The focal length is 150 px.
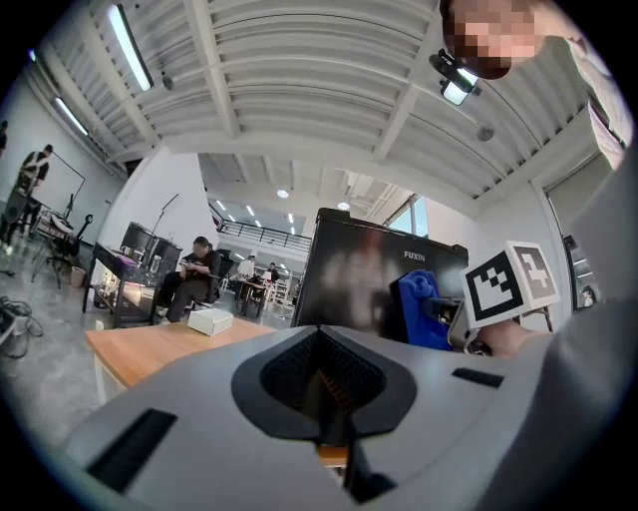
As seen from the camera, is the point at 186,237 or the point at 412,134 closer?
the point at 412,134

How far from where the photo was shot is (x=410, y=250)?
27.9 centimetres

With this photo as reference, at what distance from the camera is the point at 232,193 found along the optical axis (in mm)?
5727

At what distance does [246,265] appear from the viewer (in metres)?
3.64

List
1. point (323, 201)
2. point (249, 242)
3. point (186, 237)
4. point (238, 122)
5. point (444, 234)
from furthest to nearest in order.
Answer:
1. point (323, 201)
2. point (249, 242)
3. point (186, 237)
4. point (444, 234)
5. point (238, 122)

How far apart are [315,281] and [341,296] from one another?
5.2 centimetres

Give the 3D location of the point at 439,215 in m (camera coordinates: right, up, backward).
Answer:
(2.704, 0.834, -2.784)

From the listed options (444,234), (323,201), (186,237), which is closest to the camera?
(444,234)

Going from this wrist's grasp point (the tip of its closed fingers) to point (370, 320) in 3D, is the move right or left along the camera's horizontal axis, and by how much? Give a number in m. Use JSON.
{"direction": "right", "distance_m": 0.083}

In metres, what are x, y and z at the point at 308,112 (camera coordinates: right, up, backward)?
(-0.107, 1.615, -1.364)

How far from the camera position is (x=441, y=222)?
2702 millimetres

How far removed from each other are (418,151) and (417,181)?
0.42 meters

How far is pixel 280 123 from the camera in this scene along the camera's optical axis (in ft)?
5.05

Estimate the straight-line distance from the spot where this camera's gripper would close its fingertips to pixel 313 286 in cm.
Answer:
14.6

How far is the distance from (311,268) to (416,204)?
5478 mm

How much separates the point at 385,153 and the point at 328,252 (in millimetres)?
1855

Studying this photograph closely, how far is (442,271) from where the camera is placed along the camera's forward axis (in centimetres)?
27.4

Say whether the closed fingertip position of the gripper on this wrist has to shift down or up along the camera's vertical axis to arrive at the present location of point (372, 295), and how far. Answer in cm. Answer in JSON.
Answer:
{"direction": "down", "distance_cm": 2.4}

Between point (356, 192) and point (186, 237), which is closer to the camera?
point (186, 237)

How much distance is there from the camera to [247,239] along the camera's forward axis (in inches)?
217.12

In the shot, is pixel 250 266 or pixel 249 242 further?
pixel 249 242

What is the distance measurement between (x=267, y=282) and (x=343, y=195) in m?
4.60

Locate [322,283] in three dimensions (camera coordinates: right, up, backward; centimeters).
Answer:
(0.8, -5.5, -25.7)

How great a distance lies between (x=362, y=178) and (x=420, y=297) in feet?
18.30

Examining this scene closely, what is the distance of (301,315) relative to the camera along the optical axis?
0.24 metres

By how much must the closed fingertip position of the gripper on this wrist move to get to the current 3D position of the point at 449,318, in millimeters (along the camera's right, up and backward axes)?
(165, -34, -42)

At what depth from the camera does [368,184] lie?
16.711 ft
